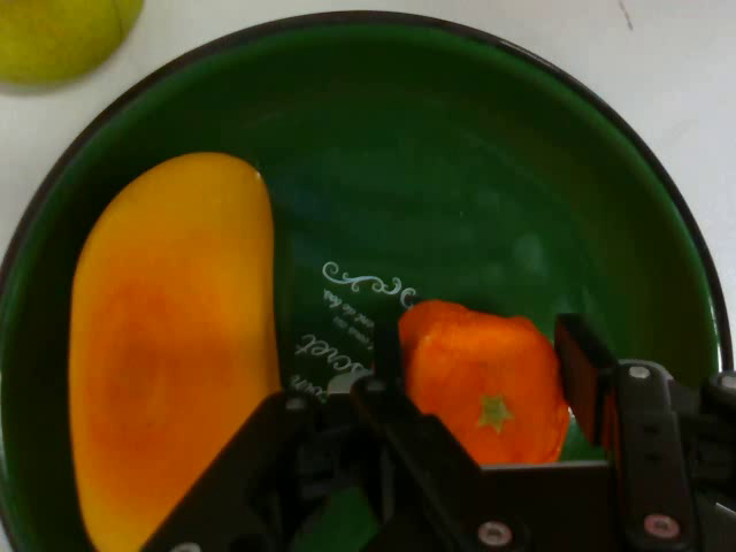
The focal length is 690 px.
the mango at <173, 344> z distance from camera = 19.1 cm
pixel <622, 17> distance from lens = 25.3 cm
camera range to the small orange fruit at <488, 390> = 17.7 cm
